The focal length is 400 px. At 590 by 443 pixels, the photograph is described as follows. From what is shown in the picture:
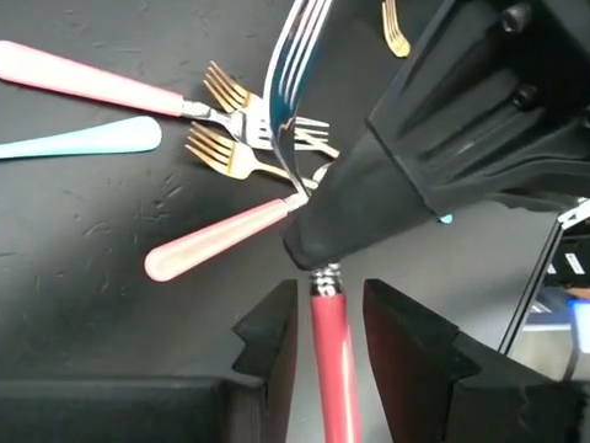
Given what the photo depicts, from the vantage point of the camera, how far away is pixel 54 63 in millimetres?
206

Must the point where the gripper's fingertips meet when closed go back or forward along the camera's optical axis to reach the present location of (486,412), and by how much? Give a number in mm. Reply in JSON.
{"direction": "back", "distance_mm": 59}

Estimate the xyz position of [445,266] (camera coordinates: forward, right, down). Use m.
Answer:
(0.359, 0.136, 0.041)

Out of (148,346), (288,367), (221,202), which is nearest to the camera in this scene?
(288,367)

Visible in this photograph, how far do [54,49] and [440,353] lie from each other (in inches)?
9.43

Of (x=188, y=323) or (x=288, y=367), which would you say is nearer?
(x=288, y=367)

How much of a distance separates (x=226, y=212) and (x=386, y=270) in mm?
142

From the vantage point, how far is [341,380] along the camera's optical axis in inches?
4.07

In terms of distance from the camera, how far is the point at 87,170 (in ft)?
0.70

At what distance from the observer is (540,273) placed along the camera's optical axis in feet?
1.45

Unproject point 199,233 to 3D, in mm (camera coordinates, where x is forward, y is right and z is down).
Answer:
(240, -58, 7)

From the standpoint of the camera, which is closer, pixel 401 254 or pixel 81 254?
pixel 81 254

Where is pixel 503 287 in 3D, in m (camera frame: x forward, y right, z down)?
(0.402, 0.211, 0.067)

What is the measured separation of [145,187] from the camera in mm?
227

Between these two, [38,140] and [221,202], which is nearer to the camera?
[38,140]

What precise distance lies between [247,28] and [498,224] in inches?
12.15

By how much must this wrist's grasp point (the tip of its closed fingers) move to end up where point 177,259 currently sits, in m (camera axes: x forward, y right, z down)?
(0.122, -0.078, 0.002)

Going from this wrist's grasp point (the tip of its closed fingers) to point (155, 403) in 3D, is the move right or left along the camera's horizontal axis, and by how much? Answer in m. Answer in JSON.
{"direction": "left", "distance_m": 0.022}

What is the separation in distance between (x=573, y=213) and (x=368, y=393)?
36.3 cm

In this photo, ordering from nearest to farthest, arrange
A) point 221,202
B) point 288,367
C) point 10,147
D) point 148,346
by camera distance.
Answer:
point 288,367, point 10,147, point 148,346, point 221,202

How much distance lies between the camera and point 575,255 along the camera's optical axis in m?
0.59

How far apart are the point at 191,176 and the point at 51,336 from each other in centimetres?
11.3

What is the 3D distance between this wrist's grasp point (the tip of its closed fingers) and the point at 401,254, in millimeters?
235

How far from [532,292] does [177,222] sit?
1.273 ft

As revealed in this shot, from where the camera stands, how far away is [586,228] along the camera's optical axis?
1.827ft

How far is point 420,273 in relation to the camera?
34.0cm

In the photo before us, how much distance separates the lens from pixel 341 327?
0.10m
